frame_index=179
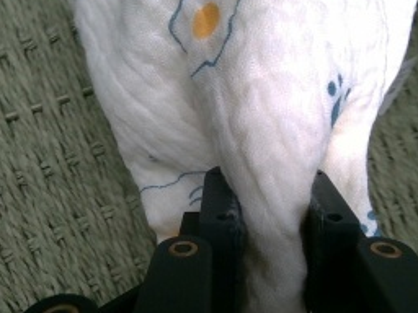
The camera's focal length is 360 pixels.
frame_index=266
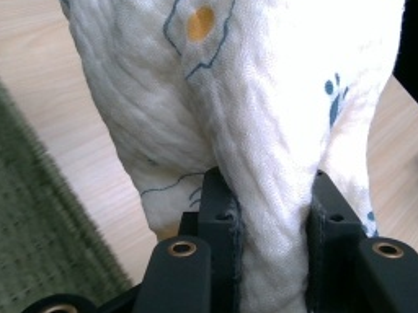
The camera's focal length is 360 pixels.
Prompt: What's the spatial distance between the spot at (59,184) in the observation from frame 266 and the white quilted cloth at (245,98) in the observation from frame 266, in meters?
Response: about 0.141 m

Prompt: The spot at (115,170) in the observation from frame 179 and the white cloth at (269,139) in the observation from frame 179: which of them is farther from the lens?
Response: the spot at (115,170) in the observation from frame 179

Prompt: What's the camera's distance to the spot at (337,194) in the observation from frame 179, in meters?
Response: about 0.083 m

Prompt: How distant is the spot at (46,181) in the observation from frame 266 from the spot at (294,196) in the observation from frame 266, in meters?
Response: about 0.167 m

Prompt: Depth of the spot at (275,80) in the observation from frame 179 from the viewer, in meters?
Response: about 0.078 m

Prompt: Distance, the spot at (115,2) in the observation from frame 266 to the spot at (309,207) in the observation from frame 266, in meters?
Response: about 0.070 m

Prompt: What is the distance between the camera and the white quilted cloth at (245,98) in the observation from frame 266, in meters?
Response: about 0.079 m

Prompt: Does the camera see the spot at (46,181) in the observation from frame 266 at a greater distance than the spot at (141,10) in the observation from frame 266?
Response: yes

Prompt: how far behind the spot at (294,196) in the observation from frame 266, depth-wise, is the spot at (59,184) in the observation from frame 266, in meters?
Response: about 0.106 m

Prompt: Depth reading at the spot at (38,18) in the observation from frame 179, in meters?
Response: about 0.152 m

